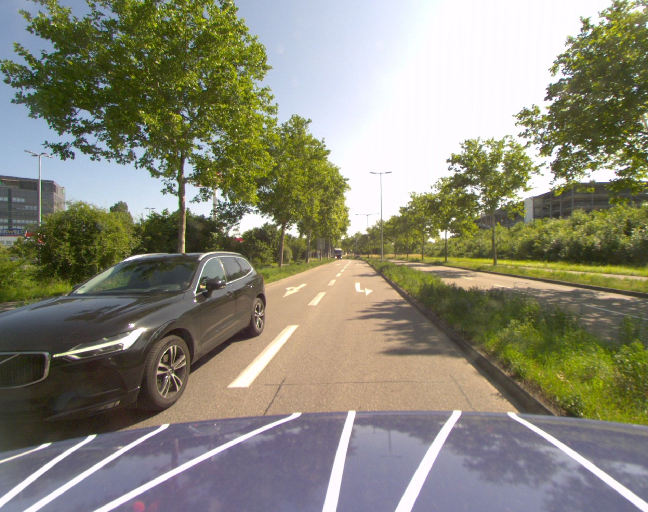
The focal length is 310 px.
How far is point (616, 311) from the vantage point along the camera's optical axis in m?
8.21

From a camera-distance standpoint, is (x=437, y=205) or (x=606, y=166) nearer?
(x=606, y=166)

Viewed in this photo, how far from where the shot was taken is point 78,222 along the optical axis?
16.1 meters

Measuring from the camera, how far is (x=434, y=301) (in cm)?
782

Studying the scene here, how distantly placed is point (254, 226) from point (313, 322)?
4398cm

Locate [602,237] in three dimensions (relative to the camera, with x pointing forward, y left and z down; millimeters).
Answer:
(26212, -25516, -1685)

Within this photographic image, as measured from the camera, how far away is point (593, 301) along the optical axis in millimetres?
9916

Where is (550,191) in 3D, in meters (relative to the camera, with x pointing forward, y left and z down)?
(14.85, -11.58, -3.28)

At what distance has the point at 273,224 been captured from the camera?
5005cm

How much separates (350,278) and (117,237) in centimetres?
1286

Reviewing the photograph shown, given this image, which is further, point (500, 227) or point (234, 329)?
point (500, 227)

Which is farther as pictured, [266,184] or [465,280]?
[266,184]

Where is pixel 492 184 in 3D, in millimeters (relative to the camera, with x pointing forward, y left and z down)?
(24104, -13756, -5810)

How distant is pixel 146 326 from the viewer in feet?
10.7

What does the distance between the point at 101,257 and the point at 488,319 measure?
16.6m

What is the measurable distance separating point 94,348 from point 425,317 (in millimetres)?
6148

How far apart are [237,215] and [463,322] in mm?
23456

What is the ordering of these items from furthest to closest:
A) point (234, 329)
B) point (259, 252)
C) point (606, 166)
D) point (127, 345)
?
point (259, 252) > point (606, 166) > point (234, 329) > point (127, 345)

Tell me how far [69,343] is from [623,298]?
15.0m

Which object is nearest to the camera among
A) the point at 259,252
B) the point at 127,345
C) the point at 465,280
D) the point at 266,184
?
the point at 127,345

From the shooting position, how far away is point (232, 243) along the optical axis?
33.8m

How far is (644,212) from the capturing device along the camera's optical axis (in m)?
26.9

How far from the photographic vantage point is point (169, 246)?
74.0 feet
